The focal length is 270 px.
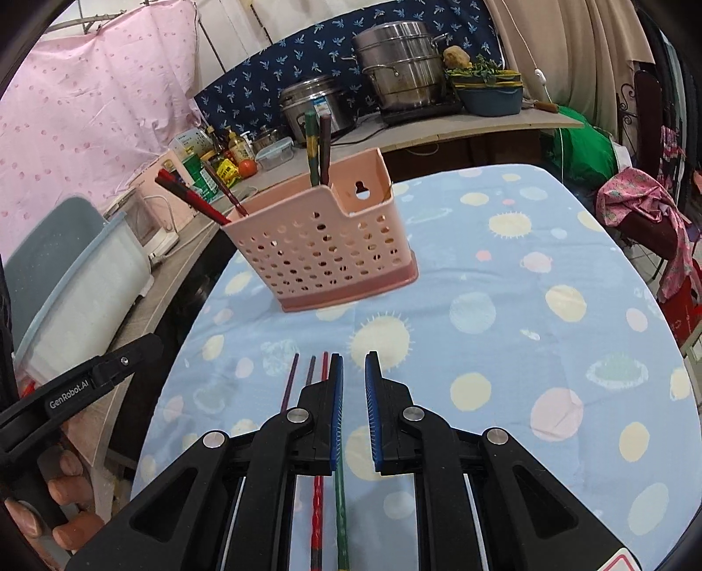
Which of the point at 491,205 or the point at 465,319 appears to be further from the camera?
the point at 491,205

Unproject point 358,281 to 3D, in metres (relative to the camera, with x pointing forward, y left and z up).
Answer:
(0.309, -0.006, 0.015)

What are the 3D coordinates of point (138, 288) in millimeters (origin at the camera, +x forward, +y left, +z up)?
(443, 450, 15)

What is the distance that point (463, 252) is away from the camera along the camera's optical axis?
0.309 m

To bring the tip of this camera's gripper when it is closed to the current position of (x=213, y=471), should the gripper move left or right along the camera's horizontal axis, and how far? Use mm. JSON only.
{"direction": "left", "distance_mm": 37}

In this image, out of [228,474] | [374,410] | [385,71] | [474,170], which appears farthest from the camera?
[385,71]

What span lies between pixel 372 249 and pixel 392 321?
0.255 feet

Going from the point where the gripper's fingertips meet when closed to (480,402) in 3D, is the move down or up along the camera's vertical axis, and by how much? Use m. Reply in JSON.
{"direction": "down", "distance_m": 0.049}

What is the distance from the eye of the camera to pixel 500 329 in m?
0.225

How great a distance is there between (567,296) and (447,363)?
5.73 inches

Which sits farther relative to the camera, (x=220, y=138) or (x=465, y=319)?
(x=220, y=138)

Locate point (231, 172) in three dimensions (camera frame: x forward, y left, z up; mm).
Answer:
(949, 491, 497)

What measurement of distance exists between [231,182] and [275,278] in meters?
0.841

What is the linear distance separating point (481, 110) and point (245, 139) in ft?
3.336

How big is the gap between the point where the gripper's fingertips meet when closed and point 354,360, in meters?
0.140

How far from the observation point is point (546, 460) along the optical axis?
0.134 m

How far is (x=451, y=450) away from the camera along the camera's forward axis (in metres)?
0.061

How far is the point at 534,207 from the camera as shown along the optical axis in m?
0.319

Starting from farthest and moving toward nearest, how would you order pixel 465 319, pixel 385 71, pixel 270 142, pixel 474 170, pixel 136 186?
pixel 270 142 > pixel 385 71 > pixel 136 186 > pixel 474 170 > pixel 465 319

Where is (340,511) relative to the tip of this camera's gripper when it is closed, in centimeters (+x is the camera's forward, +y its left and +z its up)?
(3.6, 1.1, -13.4)

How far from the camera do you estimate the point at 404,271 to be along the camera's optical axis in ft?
0.995

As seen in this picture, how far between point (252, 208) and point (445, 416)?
1.001 ft

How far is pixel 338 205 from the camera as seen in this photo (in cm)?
24.0

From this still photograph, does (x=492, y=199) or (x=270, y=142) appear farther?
(x=270, y=142)

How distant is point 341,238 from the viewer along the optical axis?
268 millimetres

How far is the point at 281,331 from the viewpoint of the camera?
1.096ft

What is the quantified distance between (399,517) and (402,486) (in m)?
0.027
